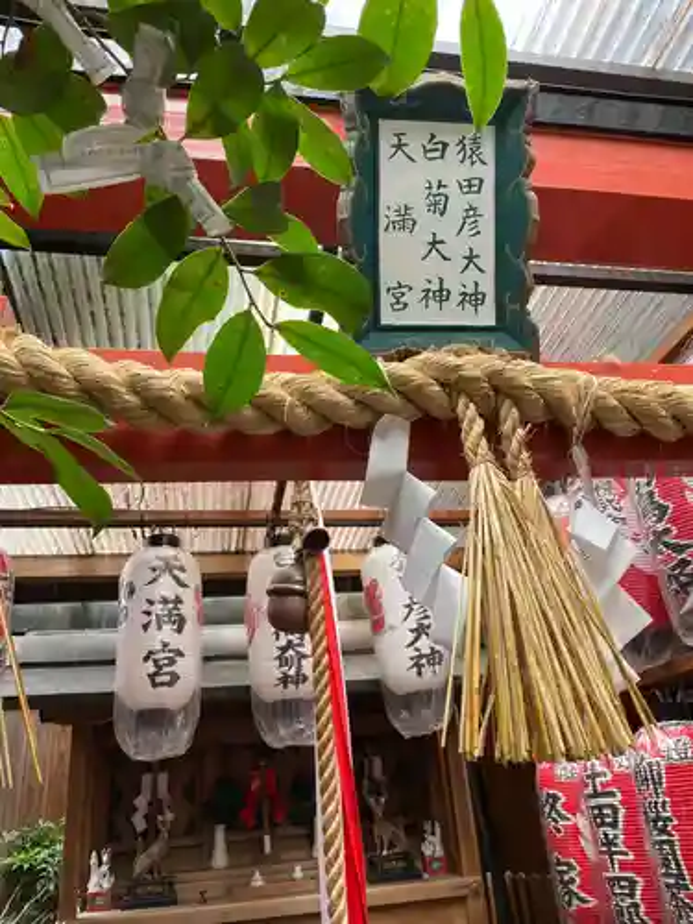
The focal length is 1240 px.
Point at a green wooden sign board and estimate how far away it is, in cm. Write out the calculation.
Position in the image: (440, 215)
Opposite edges: (425, 78), (459, 340)
Size in the image = √((459 − 425)² + (340 − 78)²) = 264 px
Real size ≈ 40.8 cm
Depth = focal length × real size / size in the image = 1240 × 40.8 / 264 = 191.6 cm
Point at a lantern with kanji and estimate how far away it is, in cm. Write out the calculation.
Position in the image: (158, 651)
Opposite edges: (152, 760), (163, 534)
Size in the image = √((163 − 152)² + (760 − 534)²) = 226 px
Real size ≈ 55.0 cm
Depth = focal length × real size / size in the image = 1240 × 55.0 / 226 = 301.8 cm
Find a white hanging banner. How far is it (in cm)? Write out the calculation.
Position in the image: (413, 525)
Opposite edges: (377, 422), (451, 636)
Size in the image = √((451 − 377)² + (636 − 422)²) = 226 px
Real size ≈ 30.9 cm
Depth = focal length × real size / size in the image = 1240 × 30.9 / 226 = 169.5 cm
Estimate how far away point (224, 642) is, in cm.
447.9
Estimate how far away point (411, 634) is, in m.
3.158
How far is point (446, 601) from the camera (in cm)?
163.7
